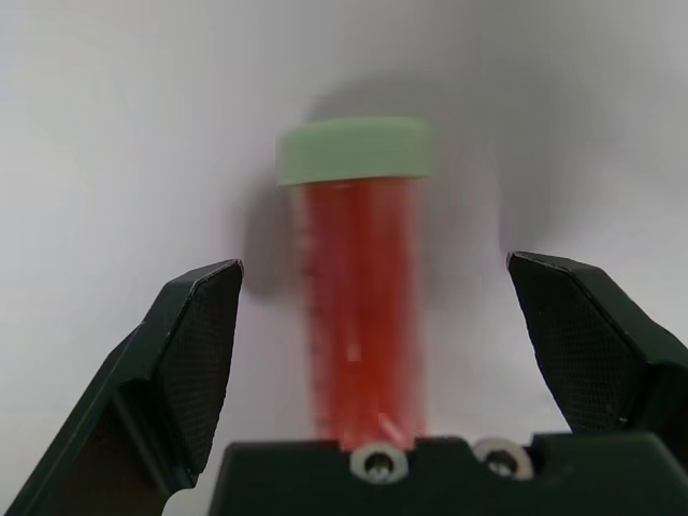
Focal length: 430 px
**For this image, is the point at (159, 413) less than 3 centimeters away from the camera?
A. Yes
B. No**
B

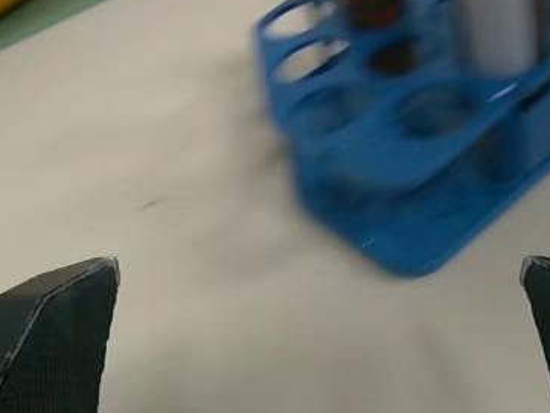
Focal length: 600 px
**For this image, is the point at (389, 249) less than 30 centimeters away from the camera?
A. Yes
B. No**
A

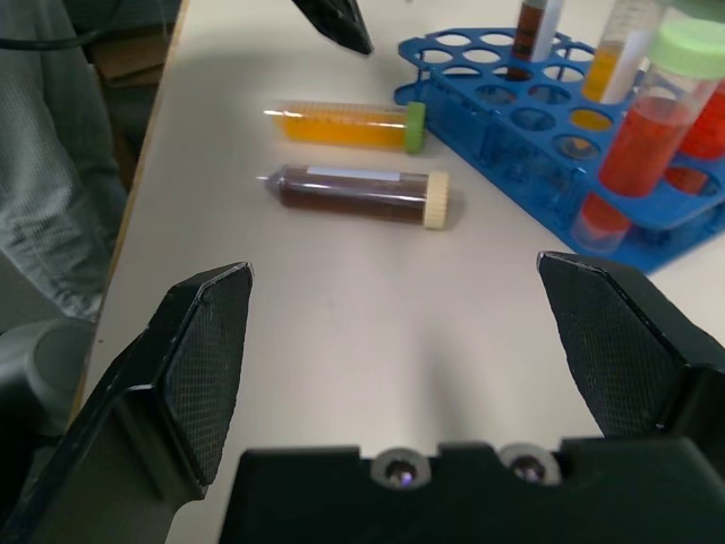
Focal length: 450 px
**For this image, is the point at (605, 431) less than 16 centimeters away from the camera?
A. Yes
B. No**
A

